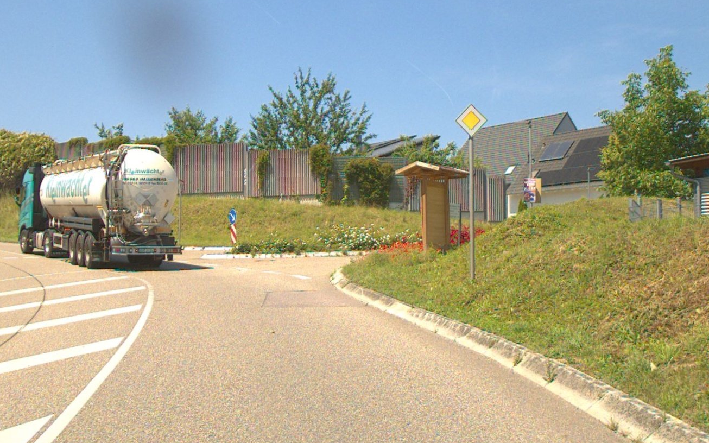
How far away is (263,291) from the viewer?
1855 centimetres

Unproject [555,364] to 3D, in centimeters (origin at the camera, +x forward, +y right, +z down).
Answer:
(840, 190, 129)

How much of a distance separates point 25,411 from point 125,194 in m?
20.4

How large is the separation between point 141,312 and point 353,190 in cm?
3807

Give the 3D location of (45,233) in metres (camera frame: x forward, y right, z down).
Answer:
(37.11, -13.23, 0.47)

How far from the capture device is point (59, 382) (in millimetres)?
8312

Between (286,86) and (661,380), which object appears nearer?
(661,380)

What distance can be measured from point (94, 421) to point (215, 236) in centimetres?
4129

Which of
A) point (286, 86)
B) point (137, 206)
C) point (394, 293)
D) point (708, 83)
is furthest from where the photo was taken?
point (286, 86)

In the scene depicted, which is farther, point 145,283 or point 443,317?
point 145,283

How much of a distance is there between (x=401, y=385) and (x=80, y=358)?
3891mm

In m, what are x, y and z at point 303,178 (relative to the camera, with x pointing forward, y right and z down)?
(52.41, -3.04, -2.42)

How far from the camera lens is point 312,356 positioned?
9.81m

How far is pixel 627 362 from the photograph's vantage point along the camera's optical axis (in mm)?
7926

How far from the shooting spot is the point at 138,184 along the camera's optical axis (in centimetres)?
2682

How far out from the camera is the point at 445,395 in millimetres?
7664

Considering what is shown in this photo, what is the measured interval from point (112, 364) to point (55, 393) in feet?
5.20

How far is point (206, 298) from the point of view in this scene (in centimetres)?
1728

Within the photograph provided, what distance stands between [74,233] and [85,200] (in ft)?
12.1

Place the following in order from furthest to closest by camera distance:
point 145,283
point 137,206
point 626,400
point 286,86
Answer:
point 286,86 → point 137,206 → point 145,283 → point 626,400

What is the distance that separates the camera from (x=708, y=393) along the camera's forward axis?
651 centimetres

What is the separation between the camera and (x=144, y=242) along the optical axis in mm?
27503
